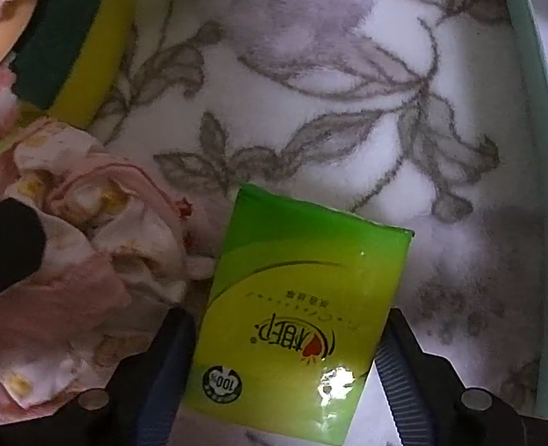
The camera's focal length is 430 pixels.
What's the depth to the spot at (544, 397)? The depth is 9.3 centimeters.
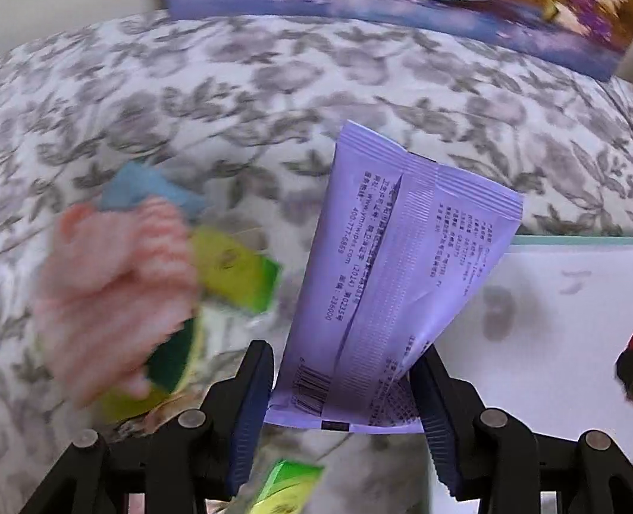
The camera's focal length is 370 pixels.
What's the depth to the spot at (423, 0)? The depth is 31.9 centimeters.
